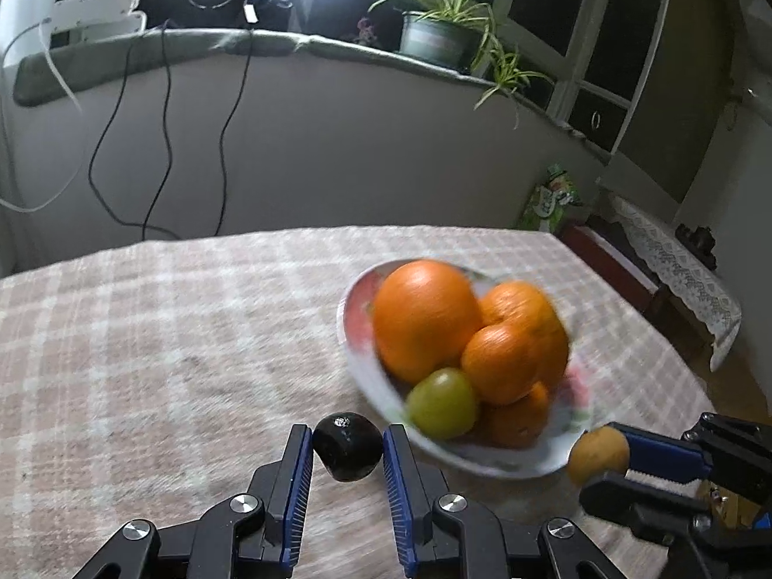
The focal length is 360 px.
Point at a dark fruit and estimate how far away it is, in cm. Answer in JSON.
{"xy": [347, 440], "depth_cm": 11.3}
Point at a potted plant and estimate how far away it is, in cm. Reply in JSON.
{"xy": [437, 42], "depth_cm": 49.5}
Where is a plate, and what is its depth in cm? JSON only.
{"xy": [570, 414], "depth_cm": 19.3}
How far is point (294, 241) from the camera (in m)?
0.308
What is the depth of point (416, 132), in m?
0.579
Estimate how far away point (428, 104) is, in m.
0.543
